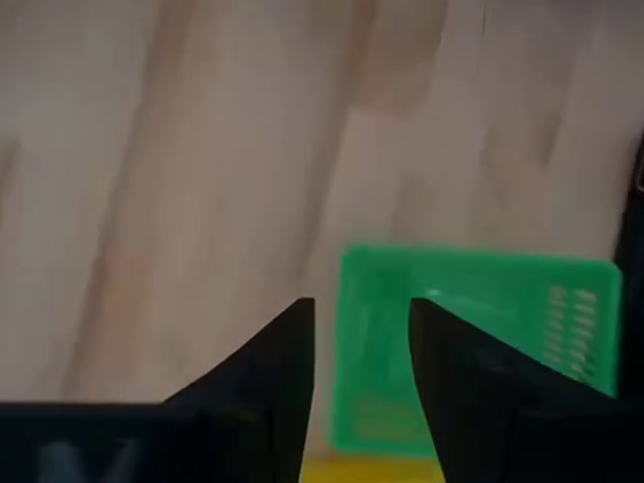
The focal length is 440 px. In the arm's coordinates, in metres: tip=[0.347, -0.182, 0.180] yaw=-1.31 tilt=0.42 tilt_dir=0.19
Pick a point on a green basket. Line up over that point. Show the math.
Green basket: pixel (539, 299)
Going straight down, the gripper lands at: (335, 292)
Error right in the image ~ 0.124 m
Error up in the image ~ -0.005 m
Image right, in the arm's axes = (cos(yaw), sin(yaw)) = (cos(-1.31), sin(-1.31)) = (0.258, -0.966)
Image up, in the arm's axes = (-sin(yaw), cos(yaw)) = (0.966, 0.258)
Move = error right * image right + error up * image up = 0.124 * (0.258, -0.966) + (-0.005) * (0.966, 0.258) = (0.027, -0.121) m
Target = tip + move = (0.347, -0.182) + (0.027, -0.121) = (0.374, -0.303) m
Distance to move = sqrt(0.027**2 + (-0.121)**2) = 0.124 m
Lined up before moving (within 0.02 m)? 0.124 >= 0.02, so no
